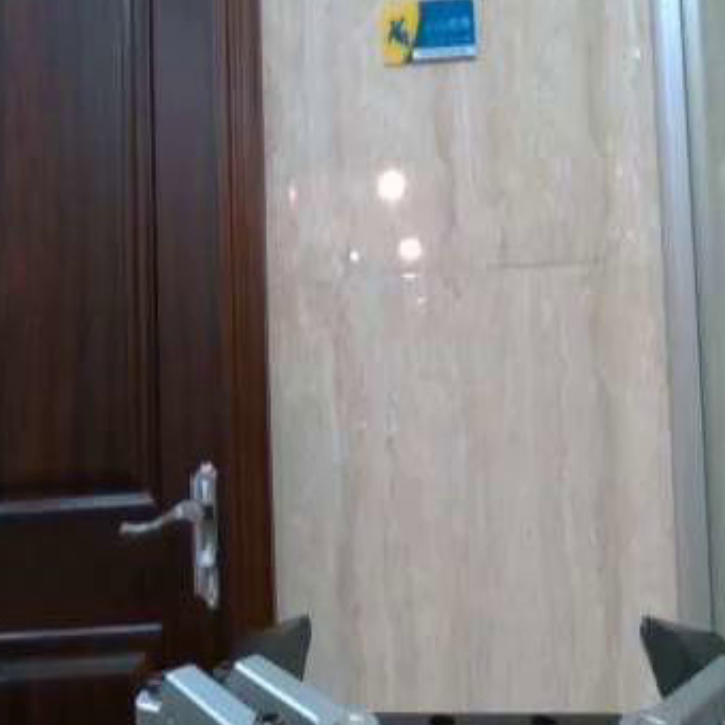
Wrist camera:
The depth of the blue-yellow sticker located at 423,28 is 896 millimetres.
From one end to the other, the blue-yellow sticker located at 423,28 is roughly 121 millimetres.
